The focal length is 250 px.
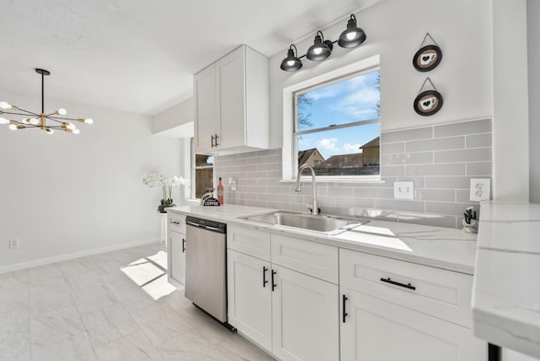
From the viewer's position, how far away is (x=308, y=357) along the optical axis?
147 centimetres

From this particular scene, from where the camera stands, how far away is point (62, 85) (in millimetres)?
3236

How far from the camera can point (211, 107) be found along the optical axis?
2.71 metres

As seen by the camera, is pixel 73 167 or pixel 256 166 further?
pixel 73 167

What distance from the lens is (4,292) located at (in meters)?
2.83

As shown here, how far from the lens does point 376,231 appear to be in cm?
146

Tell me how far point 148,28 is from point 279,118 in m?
1.32

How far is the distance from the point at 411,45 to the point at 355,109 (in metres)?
0.58

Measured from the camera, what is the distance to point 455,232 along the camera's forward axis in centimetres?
136

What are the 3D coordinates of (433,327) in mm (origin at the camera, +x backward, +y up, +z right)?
(-1043, -607, 675)

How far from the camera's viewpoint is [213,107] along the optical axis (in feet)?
8.81

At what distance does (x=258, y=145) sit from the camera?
8.00 ft

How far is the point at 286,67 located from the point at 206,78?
104cm

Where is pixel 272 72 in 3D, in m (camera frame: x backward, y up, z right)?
(-2.51, 1.08, 0.02)

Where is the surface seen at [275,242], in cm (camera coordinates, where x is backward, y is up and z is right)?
(-163, -39, 3)

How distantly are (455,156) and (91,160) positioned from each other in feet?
15.5

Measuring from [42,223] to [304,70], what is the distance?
4162 mm

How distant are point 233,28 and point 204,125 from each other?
107cm

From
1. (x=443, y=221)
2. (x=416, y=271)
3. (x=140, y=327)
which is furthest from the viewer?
(x=140, y=327)

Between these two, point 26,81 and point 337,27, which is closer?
point 337,27

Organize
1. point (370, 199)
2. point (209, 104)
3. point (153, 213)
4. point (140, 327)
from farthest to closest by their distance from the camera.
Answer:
point (153, 213)
point (209, 104)
point (140, 327)
point (370, 199)

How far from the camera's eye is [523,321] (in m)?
0.22

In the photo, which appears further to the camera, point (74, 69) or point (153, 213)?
point (153, 213)
